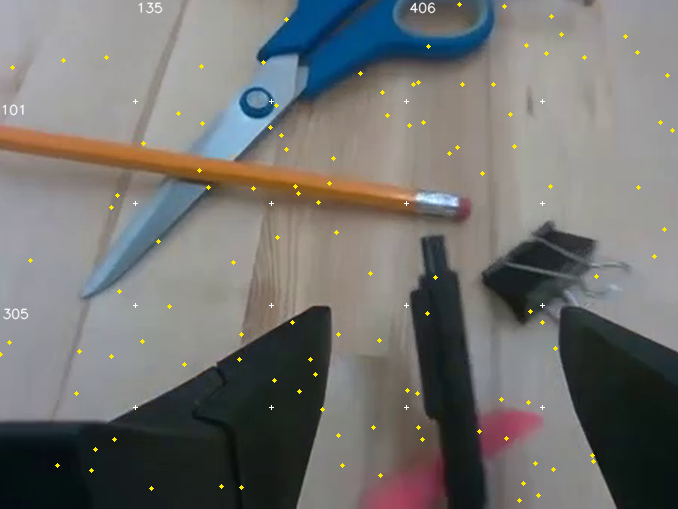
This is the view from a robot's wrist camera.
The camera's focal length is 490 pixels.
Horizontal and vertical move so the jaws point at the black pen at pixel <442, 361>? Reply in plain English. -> To face the black pen at pixel <442, 361> head-on, the hand should translate 0.1 centimeters to the left and 1.1 centimeters down.
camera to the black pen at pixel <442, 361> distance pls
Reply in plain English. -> Looking through the camera, the black pen at pixel <442, 361> is about 11.4 centimeters away.
